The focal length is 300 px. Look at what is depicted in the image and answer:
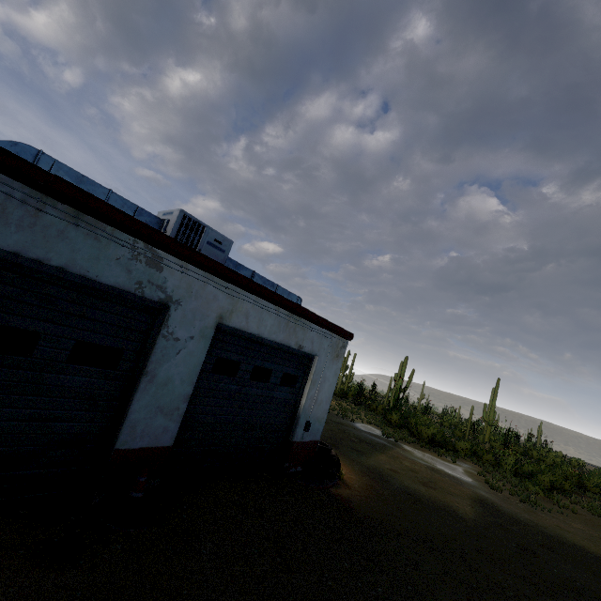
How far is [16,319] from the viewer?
3.80m

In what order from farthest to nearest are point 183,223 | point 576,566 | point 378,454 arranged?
point 378,454 → point 576,566 → point 183,223

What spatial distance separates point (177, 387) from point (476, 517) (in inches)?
442

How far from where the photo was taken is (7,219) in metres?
3.50

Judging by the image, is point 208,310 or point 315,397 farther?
point 315,397

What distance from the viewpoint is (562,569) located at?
841 centimetres

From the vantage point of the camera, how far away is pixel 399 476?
12.5 metres

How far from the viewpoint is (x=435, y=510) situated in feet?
31.9

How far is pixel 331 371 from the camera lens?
9188 millimetres

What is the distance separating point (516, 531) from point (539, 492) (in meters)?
13.0

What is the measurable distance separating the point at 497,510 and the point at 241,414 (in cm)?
1225

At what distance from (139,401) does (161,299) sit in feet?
5.62

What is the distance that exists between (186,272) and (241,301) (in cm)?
136

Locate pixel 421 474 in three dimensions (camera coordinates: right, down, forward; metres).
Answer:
(5.67, 8.18, 14.11)

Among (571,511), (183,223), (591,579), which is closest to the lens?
(183,223)

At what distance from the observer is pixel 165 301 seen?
5.04m

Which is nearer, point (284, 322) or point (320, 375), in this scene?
point (284, 322)

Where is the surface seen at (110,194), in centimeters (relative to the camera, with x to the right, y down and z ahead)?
(-335, -186, 530)

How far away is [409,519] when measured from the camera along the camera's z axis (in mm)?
8172

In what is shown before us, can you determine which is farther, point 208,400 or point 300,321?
point 300,321

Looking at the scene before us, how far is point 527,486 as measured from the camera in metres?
19.5

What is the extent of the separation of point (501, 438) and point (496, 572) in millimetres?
45020

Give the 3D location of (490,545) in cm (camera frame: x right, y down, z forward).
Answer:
(537, 691, 848)
